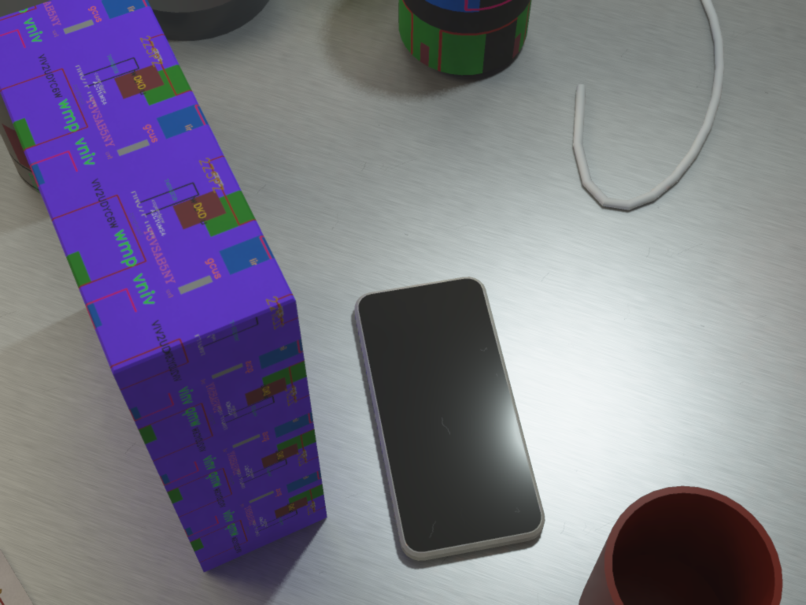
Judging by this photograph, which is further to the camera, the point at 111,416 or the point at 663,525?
the point at 111,416

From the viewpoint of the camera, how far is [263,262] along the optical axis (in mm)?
398

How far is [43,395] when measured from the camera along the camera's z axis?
23.71 inches

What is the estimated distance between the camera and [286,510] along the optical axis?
1.775 feet

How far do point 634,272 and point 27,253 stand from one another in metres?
0.317

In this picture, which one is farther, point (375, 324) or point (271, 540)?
point (375, 324)

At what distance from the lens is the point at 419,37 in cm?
68.2

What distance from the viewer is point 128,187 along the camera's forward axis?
412 mm

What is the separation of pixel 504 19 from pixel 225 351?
0.333 meters

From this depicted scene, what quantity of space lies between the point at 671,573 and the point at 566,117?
10.36 inches

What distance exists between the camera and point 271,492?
1.692ft

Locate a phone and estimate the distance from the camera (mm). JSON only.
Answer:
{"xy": [447, 420], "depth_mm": 588}

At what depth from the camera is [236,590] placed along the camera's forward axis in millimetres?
555

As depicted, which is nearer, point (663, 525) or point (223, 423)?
point (223, 423)

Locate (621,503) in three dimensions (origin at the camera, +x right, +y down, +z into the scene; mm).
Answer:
(103, 95, 576)

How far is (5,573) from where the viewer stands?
0.558 meters

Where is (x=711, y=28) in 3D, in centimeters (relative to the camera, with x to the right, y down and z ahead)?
(18.0, -16.0, 71.7)

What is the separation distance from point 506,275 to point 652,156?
113 millimetres
